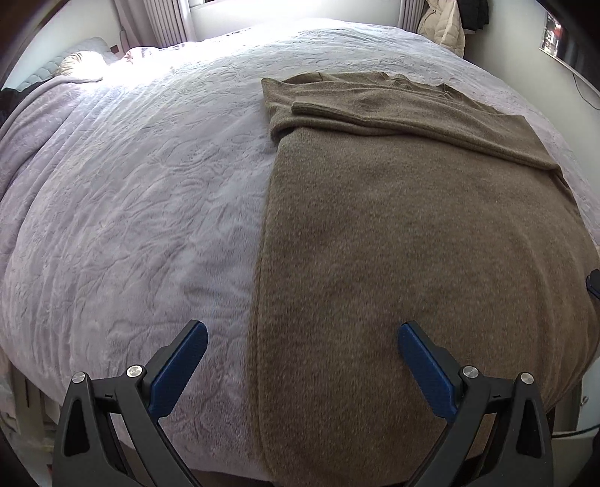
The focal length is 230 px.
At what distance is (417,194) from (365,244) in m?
0.062

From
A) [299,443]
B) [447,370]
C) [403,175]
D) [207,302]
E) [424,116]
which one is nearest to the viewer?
[447,370]

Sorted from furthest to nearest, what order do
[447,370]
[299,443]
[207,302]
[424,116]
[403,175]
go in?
[424,116] → [403,175] → [207,302] → [299,443] → [447,370]

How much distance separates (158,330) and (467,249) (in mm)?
206

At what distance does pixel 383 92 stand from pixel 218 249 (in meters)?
0.265

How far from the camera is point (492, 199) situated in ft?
0.472

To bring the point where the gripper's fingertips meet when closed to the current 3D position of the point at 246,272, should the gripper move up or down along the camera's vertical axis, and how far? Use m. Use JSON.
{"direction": "up", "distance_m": 0.024}

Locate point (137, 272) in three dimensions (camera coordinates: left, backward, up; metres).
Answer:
(0.122, -0.141, -0.013)

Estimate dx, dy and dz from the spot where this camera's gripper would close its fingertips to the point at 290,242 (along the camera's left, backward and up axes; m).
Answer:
(0.006, -0.005, 0.042)

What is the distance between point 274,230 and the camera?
137mm

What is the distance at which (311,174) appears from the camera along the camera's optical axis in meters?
0.160

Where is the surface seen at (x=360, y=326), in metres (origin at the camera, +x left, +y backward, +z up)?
(-0.030, -0.113, -0.037)

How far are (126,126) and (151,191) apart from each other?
1.002 ft

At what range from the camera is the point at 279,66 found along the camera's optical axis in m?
0.341

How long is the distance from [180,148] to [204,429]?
270 millimetres

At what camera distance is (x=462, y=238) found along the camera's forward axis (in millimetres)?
130

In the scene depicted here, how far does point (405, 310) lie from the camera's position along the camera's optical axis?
0.374 ft

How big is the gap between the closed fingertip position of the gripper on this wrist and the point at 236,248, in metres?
0.060

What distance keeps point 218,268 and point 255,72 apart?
410 millimetres

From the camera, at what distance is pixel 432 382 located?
2.70 inches

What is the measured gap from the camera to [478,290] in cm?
11.2

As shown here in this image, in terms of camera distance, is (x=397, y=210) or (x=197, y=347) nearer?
(x=197, y=347)

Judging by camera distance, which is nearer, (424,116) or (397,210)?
(397,210)

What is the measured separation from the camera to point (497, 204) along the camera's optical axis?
14.1cm

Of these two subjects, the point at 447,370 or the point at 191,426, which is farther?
the point at 191,426

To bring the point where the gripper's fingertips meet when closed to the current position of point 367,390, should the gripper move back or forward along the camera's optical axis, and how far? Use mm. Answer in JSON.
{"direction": "back", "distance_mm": 33}

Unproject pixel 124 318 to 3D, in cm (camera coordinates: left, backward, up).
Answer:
(12.6, -12.4, -4.5)
